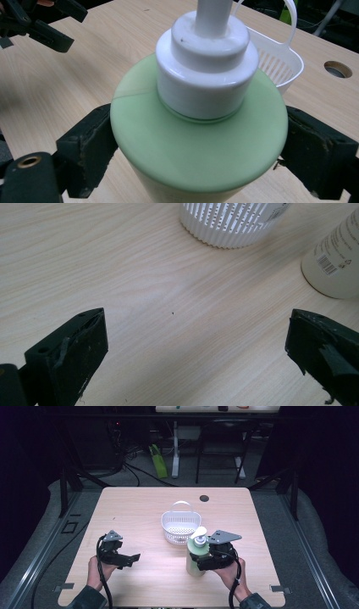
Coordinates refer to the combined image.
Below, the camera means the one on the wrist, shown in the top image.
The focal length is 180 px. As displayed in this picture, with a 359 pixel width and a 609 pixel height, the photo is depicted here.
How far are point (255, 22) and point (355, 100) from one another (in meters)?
0.270

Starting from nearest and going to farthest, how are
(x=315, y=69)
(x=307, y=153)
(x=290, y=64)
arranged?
(x=307, y=153) < (x=290, y=64) < (x=315, y=69)

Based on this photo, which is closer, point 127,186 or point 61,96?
point 127,186

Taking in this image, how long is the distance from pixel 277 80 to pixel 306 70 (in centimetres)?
15.8

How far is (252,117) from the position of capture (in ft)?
0.222

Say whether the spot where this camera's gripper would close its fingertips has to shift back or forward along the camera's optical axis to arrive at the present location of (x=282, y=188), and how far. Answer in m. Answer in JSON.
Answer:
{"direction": "forward", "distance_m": 0.116}

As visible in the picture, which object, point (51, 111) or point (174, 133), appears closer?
point (174, 133)

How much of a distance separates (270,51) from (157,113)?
0.783ft

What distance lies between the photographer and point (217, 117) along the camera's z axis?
6.2cm

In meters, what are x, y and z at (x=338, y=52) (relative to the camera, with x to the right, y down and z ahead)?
(0.343, -0.104, 0.393)

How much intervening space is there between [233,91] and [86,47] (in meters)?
0.419

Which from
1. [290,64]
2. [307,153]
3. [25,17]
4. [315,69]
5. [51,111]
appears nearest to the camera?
[307,153]

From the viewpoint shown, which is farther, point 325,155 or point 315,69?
point 315,69

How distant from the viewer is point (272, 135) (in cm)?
6.5

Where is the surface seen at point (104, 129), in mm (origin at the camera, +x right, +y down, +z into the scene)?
(-30, 12, 74)

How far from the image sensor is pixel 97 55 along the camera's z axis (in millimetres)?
378

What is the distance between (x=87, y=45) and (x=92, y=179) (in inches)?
15.63

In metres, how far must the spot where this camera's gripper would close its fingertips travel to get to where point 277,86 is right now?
0.140

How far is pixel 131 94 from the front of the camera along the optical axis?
0.240ft

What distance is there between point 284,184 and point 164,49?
254mm

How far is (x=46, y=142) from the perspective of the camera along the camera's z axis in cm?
26.1

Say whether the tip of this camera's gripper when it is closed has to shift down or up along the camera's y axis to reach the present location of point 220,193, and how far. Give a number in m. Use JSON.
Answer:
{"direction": "down", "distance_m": 0.022}

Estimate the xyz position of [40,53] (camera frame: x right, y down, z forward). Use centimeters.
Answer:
(-28.8, -9.9, 37.9)

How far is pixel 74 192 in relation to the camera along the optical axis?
0.067 metres

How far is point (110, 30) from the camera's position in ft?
1.416

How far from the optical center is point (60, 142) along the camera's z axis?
61mm

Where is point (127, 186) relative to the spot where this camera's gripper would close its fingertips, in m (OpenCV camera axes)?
(-0.073, 0.100, 0.116)
